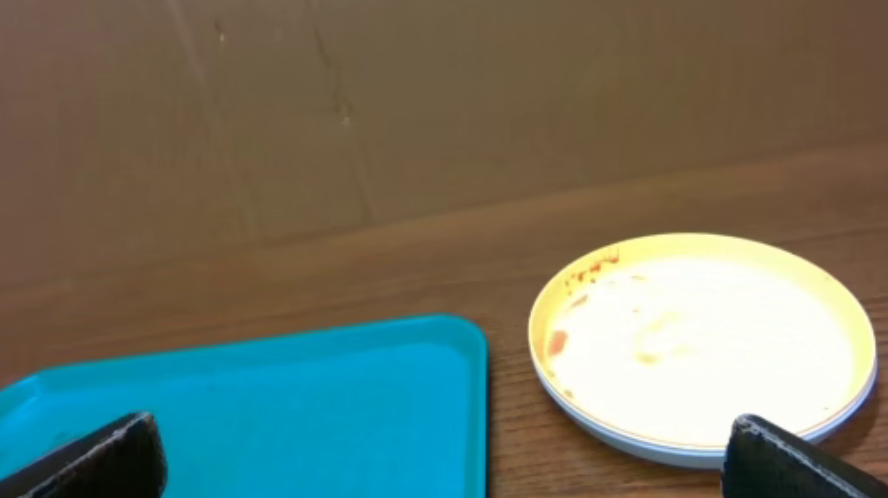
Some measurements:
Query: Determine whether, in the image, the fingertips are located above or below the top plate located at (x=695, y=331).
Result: Below
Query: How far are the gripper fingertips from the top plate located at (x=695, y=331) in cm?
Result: About 30.6 cm
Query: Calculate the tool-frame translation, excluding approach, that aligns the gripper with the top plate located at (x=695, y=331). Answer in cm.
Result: 15.4 cm to the right; 13.3 cm down
